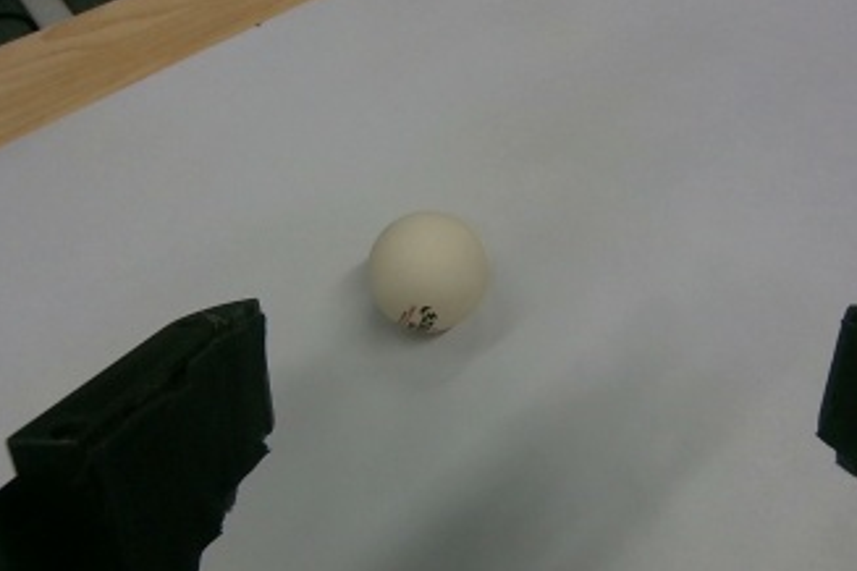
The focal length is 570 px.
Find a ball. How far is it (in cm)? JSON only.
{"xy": [425, 273], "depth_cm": 17.6}
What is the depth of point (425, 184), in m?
0.23
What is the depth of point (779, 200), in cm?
23.8
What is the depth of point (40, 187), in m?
0.23
